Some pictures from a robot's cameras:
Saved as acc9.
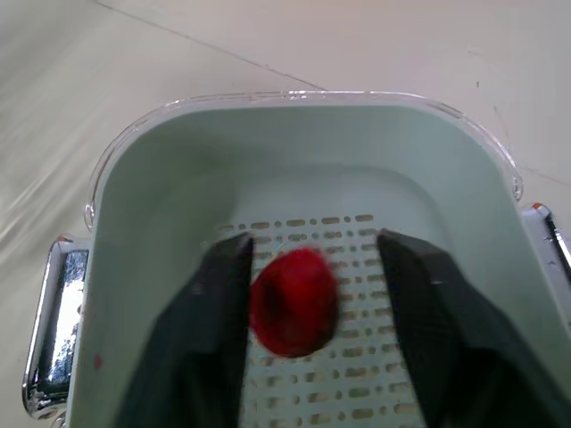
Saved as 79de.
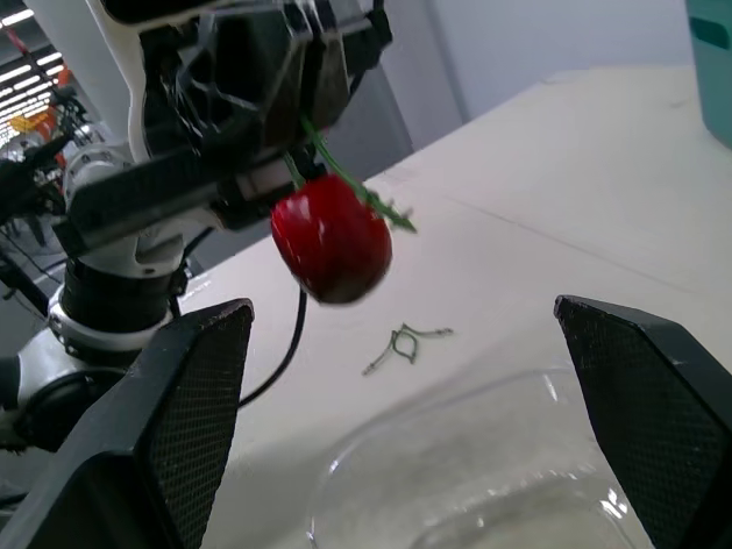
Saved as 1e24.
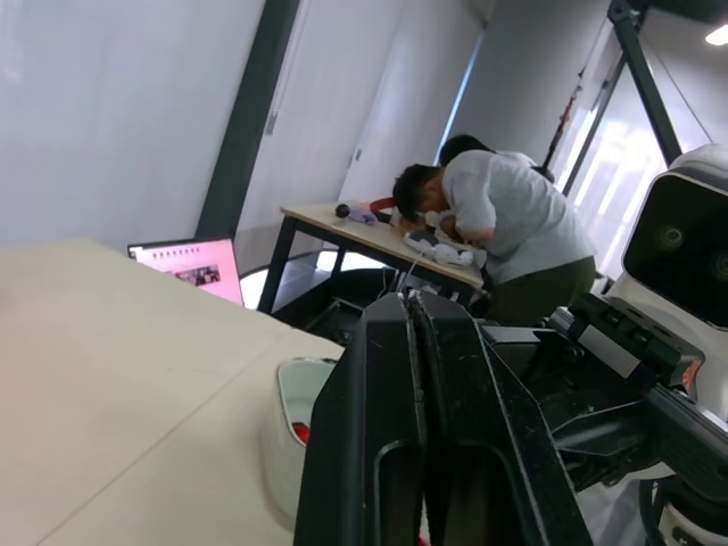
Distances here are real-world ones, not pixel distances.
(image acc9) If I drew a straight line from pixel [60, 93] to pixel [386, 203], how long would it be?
Roughly 0.210 metres.

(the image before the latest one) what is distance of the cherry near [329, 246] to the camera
Around 0.104 metres.

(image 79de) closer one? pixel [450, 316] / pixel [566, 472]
Pixel [566, 472] sits closer.

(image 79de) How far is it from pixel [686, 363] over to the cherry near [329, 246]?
The distance is about 0.070 metres.

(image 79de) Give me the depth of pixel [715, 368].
Its depth is about 0.064 metres.

